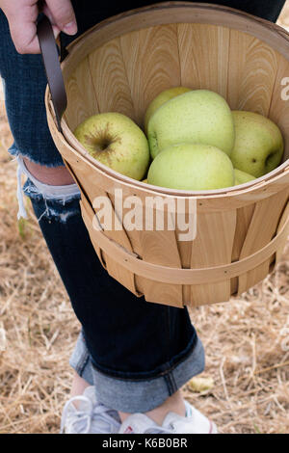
longest extent of the rolled jeans cuff located at (137,386): 162 mm
camera-nearest of the rolled jeans cuff located at (137,386) and the handle grip: the handle grip
closer to camera (the white sneaker located at (170,423) vs the green apple located at (192,168)): the green apple
the green apple located at (192,168) long side: 85 mm
